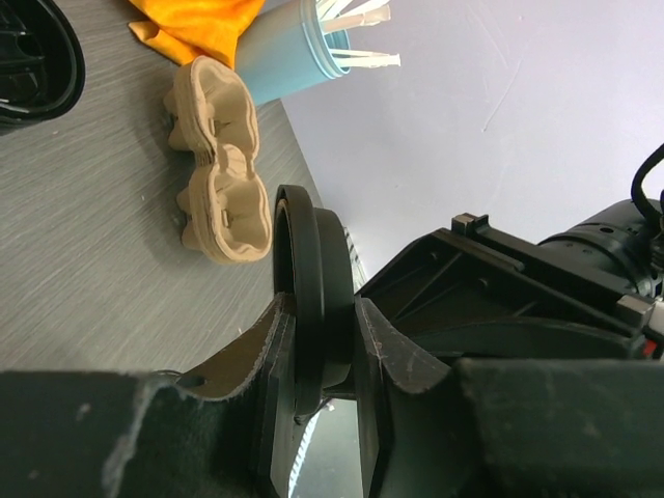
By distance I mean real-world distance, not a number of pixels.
distance the spot at (x=638, y=246) to the spot at (x=215, y=71): 40.6cm
true distance the spot at (x=122, y=238) to the spot at (x=266, y=17): 32.7cm
the spot at (x=57, y=160) distance from viewpoint: 32.3cm
the spot at (x=215, y=71) depth: 42.9cm
deeper object, the spot at (x=266, y=17) vs the spot at (x=646, y=261): the spot at (x=266, y=17)
